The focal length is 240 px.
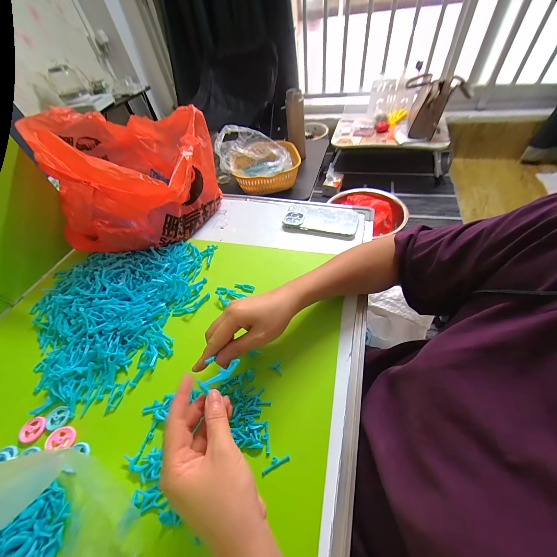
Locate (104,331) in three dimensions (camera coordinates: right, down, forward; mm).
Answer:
(-274, 83, 383)

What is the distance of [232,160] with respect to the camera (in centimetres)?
76.7

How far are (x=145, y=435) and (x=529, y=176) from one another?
1.856 metres

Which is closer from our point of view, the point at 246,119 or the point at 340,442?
the point at 340,442

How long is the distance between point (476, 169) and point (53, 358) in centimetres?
183.8

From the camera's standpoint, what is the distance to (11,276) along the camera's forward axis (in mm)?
430

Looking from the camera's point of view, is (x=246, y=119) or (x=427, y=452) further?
(x=246, y=119)

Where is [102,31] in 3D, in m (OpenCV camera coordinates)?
(-0.849, -1.191, 1.169)

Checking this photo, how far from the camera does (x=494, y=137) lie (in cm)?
130.6

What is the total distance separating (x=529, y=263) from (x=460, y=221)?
1.163m

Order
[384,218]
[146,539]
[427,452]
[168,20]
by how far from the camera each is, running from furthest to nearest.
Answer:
[168,20] → [384,218] → [146,539] → [427,452]

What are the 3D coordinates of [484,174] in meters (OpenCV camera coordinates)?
(1.098, -0.555, 1.296)

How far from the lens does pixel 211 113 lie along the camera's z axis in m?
1.522

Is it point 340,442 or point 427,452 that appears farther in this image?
point 340,442

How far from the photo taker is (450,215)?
1.176 metres

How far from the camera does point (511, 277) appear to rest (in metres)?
0.234

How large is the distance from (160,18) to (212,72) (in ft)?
1.179

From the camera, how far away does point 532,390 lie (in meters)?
0.177

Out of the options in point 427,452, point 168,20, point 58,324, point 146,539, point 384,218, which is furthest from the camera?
point 168,20

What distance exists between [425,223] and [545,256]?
1.132 meters

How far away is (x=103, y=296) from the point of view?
1.354ft

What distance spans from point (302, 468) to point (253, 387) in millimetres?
107

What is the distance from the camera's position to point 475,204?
1246 mm
